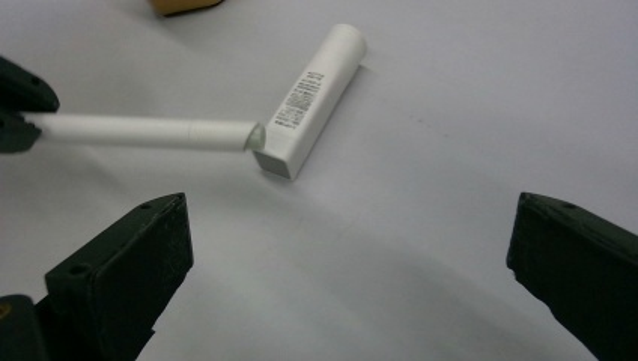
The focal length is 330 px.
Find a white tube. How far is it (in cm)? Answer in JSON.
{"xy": [235, 136], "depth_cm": 12.9}
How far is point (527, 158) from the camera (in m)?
0.153
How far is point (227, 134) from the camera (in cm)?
12.9
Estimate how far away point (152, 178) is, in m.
0.166
